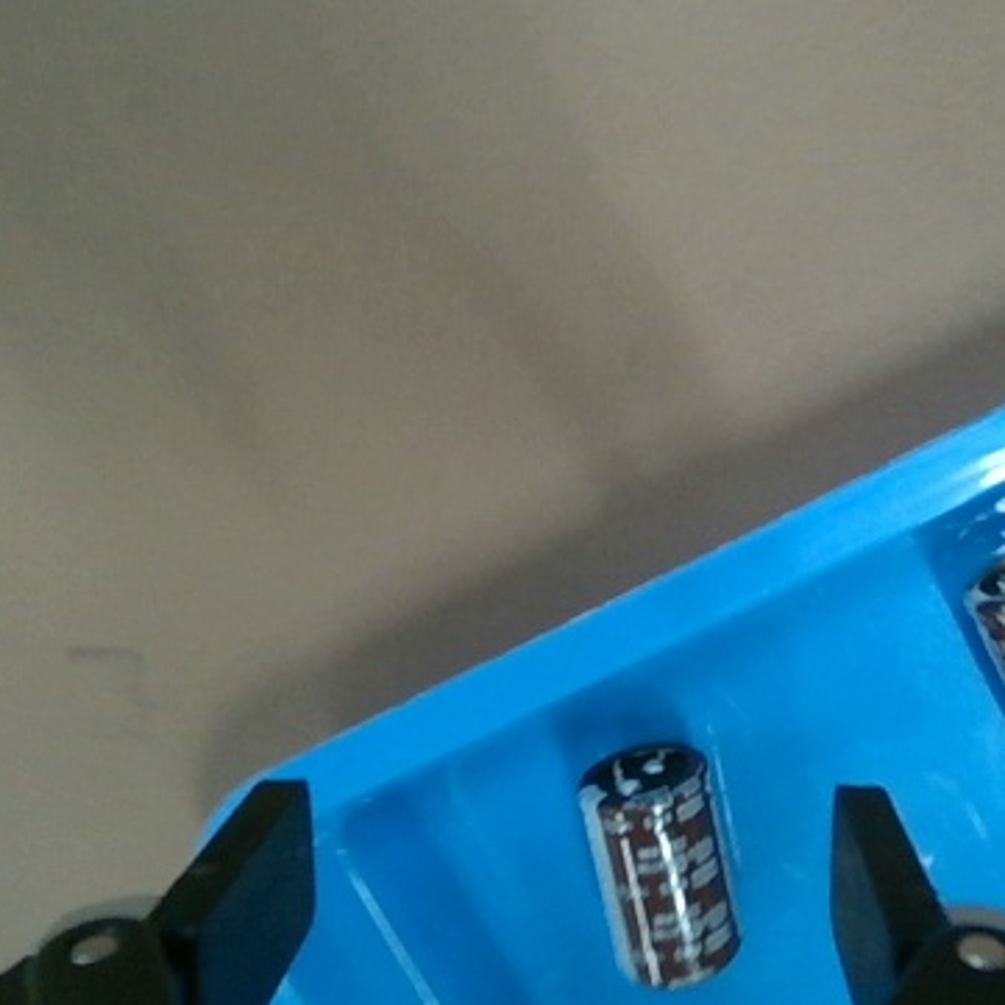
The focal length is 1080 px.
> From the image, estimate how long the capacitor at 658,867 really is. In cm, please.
About 5.3 cm
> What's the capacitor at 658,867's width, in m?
About 0.028 m
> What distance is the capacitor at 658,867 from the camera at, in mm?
About 235 mm
